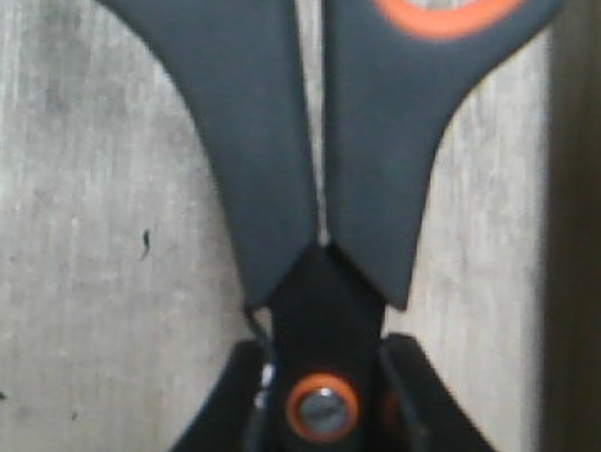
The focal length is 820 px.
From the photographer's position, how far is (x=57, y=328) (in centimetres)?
16.2

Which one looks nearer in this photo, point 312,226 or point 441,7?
point 312,226

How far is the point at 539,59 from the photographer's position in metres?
0.185

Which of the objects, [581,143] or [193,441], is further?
[581,143]

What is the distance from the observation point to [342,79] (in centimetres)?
9.3

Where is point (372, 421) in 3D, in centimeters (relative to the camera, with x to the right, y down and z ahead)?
(0.9, 2.3, 10.1)

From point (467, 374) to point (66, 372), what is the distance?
83 mm

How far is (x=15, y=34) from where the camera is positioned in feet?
0.537

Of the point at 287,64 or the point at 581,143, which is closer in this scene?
the point at 287,64

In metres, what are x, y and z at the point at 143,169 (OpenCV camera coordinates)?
(-0.032, -0.011, 0.167)

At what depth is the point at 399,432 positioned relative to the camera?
9.2 centimetres

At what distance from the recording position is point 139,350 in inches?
6.49

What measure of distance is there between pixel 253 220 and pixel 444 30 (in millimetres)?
32

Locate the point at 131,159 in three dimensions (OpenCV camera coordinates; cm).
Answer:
(-3.4, -1.3, 16.6)

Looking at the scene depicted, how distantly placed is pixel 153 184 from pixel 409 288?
3.12 inches

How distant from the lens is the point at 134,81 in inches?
6.60

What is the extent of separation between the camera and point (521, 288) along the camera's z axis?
7.16 inches

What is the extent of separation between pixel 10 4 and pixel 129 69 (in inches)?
1.03

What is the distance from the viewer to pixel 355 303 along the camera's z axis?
10.5 centimetres

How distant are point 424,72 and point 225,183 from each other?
27 mm

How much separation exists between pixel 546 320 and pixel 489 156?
0.038 m
